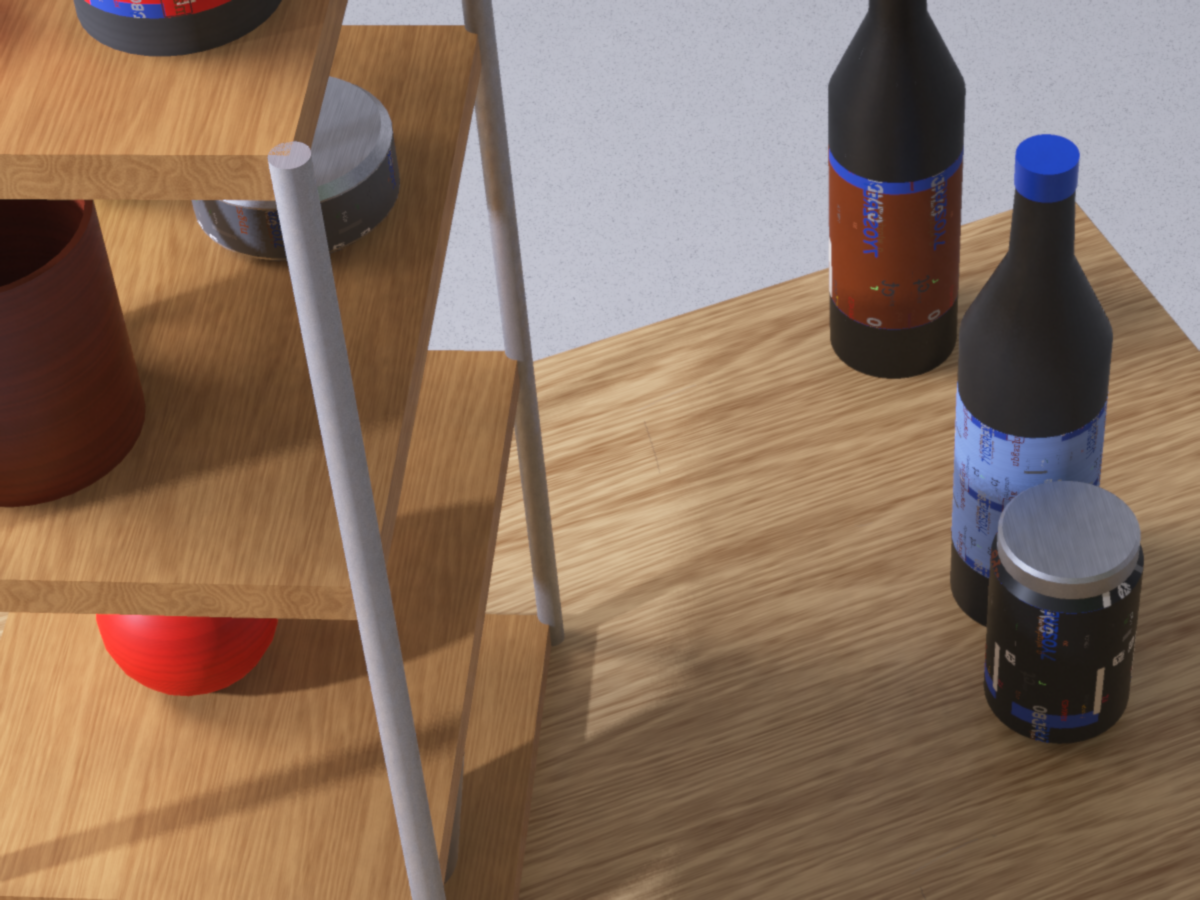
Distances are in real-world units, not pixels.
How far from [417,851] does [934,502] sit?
1.821 ft

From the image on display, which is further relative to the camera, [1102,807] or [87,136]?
[1102,807]

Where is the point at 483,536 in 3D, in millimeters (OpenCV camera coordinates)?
(-53, 40, 1251)

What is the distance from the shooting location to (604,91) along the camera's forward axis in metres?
2.945

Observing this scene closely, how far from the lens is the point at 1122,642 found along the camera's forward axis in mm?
1367

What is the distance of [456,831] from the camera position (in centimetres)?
133.7

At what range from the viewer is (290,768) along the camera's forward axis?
116.3cm

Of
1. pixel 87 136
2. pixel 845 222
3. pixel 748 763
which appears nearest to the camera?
pixel 87 136

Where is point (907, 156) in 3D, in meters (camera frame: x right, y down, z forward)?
(0.168, -0.161, 1.494)

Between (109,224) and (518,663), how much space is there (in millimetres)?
424

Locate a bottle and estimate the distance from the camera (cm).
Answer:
(1027,368), 133.4 cm

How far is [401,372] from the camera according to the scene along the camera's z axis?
41.13 inches

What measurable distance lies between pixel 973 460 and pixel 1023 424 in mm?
48

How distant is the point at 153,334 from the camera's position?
1.069 metres

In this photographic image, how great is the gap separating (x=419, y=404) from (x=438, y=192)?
8.44 inches

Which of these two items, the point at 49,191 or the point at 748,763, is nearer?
the point at 49,191

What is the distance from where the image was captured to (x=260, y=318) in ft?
3.516

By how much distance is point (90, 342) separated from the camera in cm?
97.8
